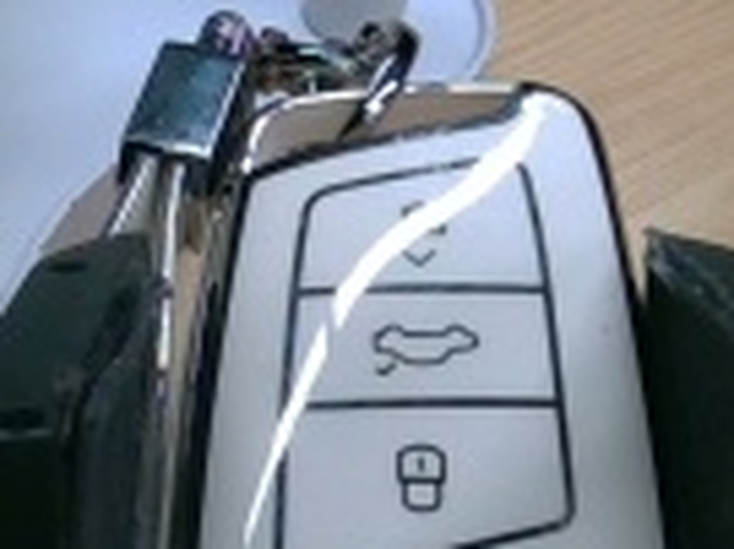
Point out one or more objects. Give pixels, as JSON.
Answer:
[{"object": "white car key fob", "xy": [437, 475]}]

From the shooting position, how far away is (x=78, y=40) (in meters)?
0.22

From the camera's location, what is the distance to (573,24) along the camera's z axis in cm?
26.8

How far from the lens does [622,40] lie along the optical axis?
26.7 cm

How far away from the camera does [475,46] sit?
246 millimetres

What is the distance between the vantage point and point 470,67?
246 mm

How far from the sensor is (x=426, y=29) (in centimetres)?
24.3
